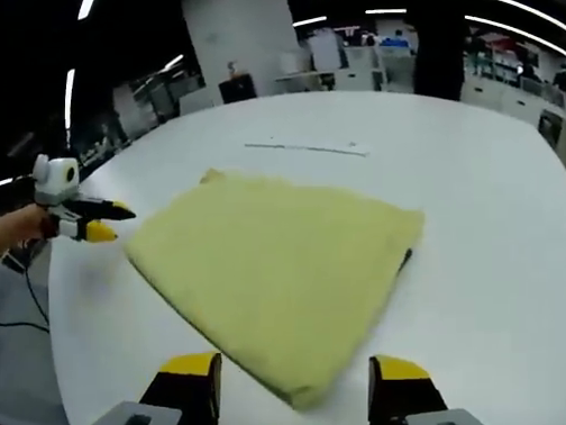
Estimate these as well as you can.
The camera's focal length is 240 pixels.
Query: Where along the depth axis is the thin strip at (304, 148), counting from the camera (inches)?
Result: Roughly 17.5 in
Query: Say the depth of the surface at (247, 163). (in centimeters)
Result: Roughly 45.2 cm
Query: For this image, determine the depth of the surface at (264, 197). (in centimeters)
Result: Roughly 32.4 cm
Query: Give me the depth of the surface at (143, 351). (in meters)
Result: Roughly 0.172 m
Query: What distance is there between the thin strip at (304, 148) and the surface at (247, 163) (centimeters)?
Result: Roughly 11.2 cm
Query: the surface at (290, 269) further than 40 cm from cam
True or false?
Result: False
